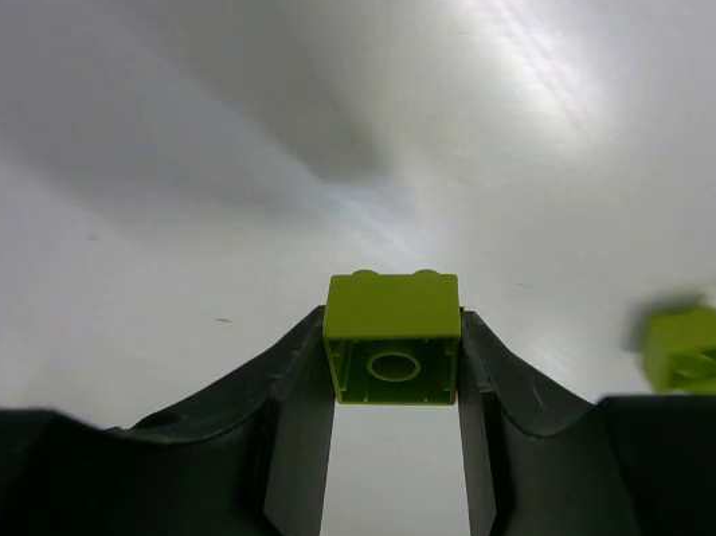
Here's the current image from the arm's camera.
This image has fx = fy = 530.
- the lime-yellow studded plastic brick near <390, 325> depth: 12 cm
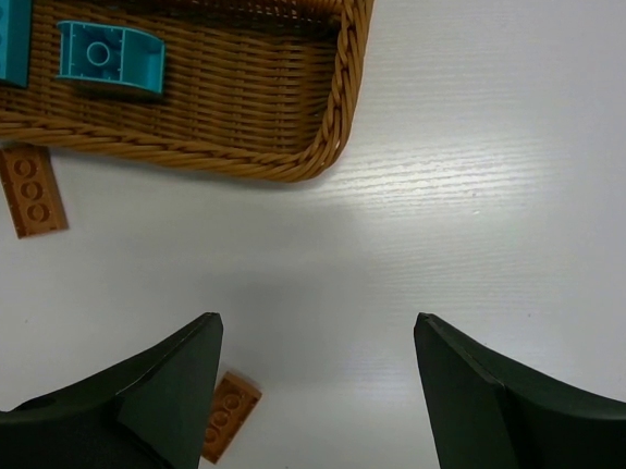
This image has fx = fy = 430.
- the brown lego near <29, 186> depth: 30 cm
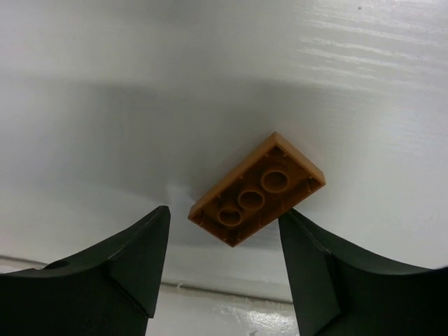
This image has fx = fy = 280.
- the brown lego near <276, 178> depth: 13 cm
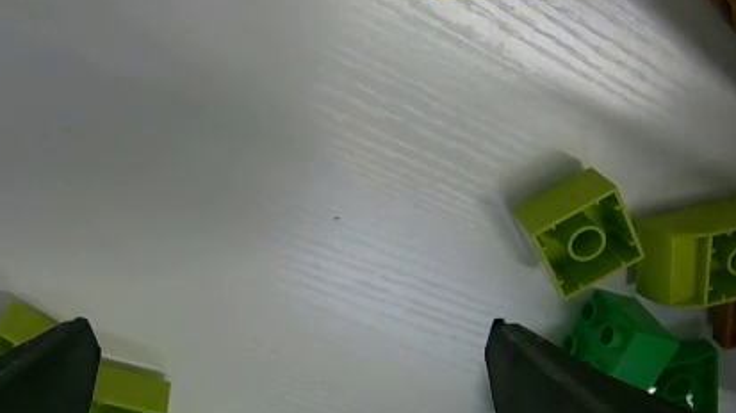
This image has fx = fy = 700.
- the small green brick near <576, 221> depth: 23 cm
